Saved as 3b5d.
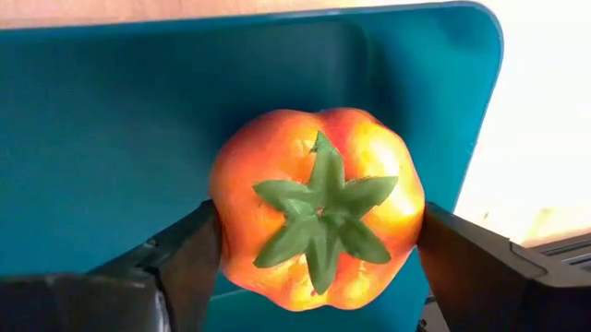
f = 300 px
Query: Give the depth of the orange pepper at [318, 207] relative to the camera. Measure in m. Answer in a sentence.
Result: I'd say 0.090 metres.
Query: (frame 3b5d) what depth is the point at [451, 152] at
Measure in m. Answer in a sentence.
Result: The camera is 0.119 metres from the point at [451, 152].
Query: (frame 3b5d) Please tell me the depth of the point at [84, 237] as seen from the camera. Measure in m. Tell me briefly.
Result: Approximately 0.155 metres.
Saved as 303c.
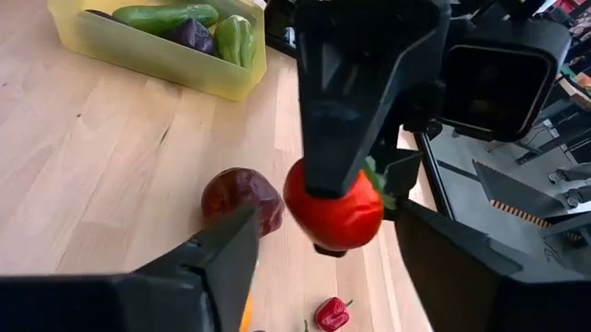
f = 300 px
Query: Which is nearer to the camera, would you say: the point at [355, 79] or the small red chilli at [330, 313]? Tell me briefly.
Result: Should be the point at [355, 79].
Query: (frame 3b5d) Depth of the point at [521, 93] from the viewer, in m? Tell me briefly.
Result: 0.185 metres or so.
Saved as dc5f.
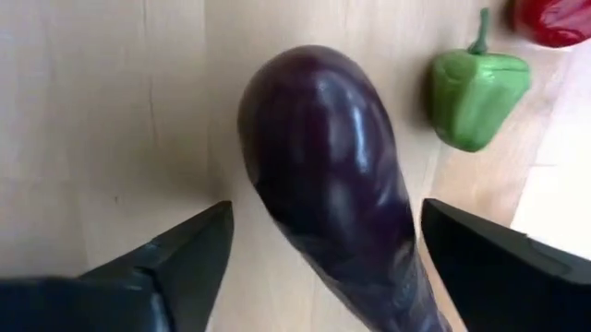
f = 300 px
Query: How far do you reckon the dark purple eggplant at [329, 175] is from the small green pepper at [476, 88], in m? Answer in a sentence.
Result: It's about 0.064 metres.
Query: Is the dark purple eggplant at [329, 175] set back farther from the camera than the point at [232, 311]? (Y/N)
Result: N
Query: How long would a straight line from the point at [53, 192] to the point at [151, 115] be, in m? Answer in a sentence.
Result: I get 0.046 metres.
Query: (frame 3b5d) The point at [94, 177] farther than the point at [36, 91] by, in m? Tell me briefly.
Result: Roughly 0.024 metres.
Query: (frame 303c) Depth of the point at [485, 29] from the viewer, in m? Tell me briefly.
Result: 0.148 metres.
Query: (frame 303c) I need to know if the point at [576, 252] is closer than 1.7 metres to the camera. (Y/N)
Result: N
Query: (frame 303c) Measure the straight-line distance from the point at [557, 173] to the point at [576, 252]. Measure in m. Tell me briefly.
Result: Looks like 0.956 metres.
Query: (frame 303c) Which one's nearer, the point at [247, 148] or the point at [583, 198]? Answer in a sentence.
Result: The point at [247, 148] is closer.
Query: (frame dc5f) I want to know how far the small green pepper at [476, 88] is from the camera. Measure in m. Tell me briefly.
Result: Around 0.095 metres.
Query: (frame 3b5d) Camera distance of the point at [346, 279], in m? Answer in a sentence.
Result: The depth is 0.094 metres.
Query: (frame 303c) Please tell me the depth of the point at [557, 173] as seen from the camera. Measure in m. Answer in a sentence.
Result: The depth is 3.378 metres.
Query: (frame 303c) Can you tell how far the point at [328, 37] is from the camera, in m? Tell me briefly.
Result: Close to 0.124 metres.
